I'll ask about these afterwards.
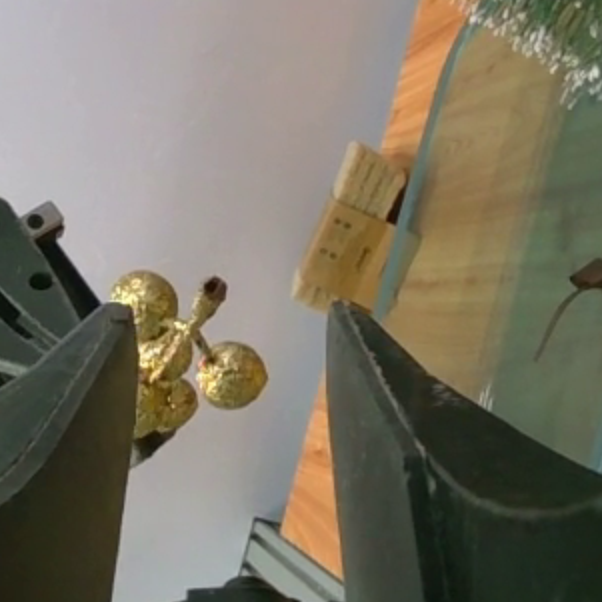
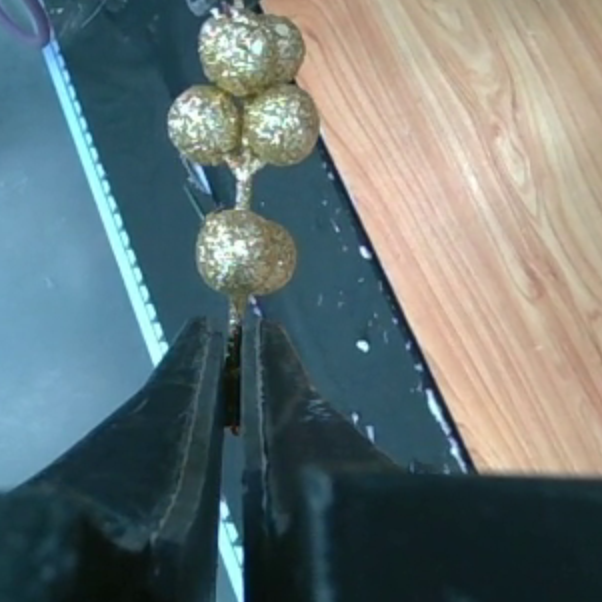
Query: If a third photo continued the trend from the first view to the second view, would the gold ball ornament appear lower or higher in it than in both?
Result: higher
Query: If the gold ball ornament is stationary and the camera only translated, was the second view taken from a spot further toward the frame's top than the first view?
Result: no
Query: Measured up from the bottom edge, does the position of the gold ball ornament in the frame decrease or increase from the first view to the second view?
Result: increase
